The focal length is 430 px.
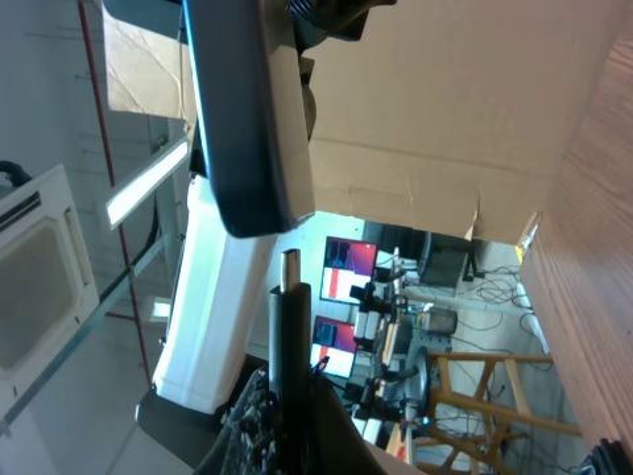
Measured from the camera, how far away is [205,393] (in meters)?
0.316

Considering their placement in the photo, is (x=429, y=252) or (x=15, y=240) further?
(x=429, y=252)

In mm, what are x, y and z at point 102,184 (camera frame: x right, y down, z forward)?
(-1734, -432, 3389)

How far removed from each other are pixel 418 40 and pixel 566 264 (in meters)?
0.419

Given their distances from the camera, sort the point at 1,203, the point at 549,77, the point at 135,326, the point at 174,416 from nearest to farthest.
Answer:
the point at 174,416, the point at 549,77, the point at 1,203, the point at 135,326

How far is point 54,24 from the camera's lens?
8.905 ft

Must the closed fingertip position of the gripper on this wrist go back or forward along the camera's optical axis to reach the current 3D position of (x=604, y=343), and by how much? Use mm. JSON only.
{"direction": "forward", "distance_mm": 443}

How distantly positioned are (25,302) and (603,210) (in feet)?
8.418

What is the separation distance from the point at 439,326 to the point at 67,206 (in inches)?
106.57

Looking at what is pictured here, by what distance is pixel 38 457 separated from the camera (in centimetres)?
307.5

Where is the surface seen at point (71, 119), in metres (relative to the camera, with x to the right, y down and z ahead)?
(-1.744, -0.841, 2.968)

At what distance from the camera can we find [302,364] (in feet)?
0.266

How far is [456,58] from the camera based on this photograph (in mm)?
691

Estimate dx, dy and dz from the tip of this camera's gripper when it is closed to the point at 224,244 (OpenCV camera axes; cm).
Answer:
(-5.4, -3.0, 17.2)

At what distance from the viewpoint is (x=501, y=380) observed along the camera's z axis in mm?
2746

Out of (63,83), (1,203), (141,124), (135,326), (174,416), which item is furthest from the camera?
(135,326)

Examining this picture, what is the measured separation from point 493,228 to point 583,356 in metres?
0.295

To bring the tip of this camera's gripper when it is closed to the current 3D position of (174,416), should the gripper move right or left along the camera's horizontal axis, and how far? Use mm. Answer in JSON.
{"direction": "left", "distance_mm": 104}

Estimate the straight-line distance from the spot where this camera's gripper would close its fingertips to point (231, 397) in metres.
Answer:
0.262

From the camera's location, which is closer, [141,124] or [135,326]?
[141,124]

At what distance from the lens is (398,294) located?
129.57 inches

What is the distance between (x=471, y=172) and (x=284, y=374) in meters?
0.758

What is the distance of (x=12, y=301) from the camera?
83.84 inches

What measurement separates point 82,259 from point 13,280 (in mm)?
526

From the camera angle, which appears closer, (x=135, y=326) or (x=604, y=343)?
(x=604, y=343)

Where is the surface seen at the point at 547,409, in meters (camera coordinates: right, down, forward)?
(1.240, 0.924, 2.326)

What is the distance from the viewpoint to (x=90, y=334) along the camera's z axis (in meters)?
3.480
